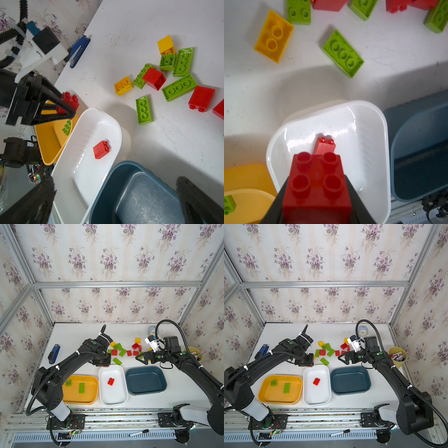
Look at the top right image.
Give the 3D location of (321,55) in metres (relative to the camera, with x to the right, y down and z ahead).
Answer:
(-0.024, -0.082, 0.191)

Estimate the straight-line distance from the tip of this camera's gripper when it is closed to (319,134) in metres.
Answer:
0.13

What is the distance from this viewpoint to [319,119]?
0.707 feet

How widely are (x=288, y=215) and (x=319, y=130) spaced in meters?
0.17

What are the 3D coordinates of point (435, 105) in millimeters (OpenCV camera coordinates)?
(144, -9, 209)

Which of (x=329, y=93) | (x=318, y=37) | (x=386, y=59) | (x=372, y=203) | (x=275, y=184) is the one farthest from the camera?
(x=372, y=203)

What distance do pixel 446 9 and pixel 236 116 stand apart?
1.215 feet

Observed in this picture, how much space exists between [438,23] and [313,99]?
0.794ft

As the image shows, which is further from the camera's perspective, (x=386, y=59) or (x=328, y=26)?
(x=386, y=59)

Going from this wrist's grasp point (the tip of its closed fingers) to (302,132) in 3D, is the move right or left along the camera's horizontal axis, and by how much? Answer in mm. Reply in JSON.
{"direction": "left", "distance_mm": 44}

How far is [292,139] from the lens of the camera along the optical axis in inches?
8.07

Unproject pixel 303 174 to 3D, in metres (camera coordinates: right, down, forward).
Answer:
(-0.018, 0.031, 0.066)

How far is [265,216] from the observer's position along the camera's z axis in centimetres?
5.6

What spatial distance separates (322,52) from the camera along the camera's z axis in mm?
191

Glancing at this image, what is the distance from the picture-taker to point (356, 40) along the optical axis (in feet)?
0.67

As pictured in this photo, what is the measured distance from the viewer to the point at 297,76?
0.19m

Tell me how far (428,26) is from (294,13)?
22.4 centimetres

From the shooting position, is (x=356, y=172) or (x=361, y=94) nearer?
(x=361, y=94)

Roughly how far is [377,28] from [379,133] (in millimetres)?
156

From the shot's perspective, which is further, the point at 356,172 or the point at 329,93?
the point at 356,172

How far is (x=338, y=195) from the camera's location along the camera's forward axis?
0.06m

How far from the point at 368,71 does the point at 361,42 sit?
1.78 inches

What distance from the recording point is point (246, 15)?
144 mm

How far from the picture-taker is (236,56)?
0.15m

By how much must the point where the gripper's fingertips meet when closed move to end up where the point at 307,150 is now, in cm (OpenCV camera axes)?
(-3.8, 1.5, 13.0)

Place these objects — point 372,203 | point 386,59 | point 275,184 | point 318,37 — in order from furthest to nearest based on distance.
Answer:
point 372,203 → point 386,59 → point 318,37 → point 275,184

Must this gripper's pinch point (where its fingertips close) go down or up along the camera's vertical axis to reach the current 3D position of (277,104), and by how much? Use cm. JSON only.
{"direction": "up", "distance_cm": 6.2}
